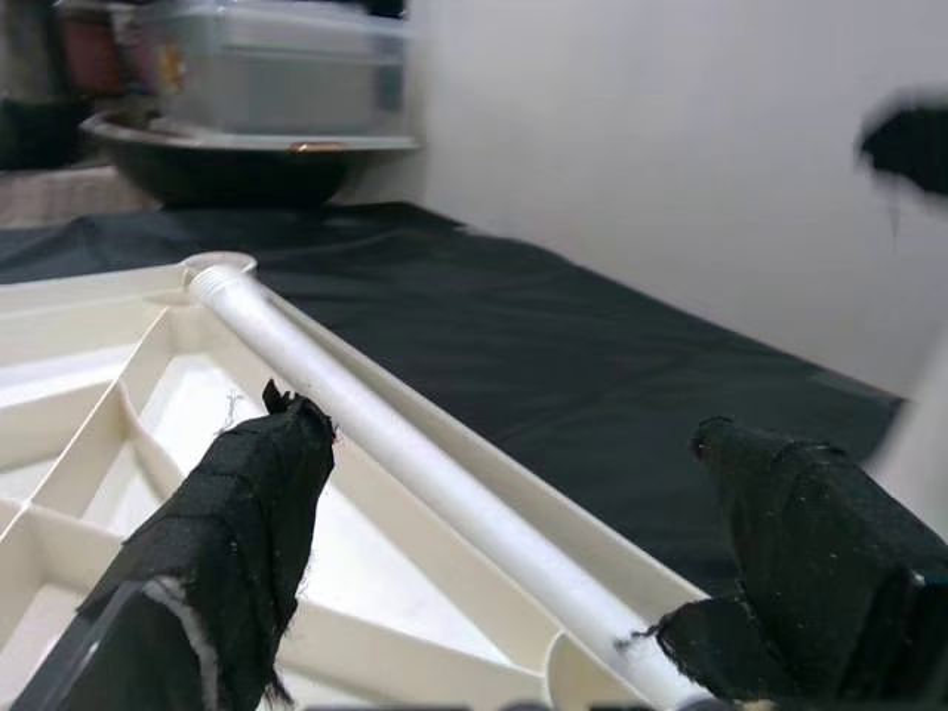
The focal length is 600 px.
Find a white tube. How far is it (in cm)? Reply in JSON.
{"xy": [590, 613], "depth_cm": 21.4}
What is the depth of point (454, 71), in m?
0.804
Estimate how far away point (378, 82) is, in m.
0.804
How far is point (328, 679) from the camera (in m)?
0.206
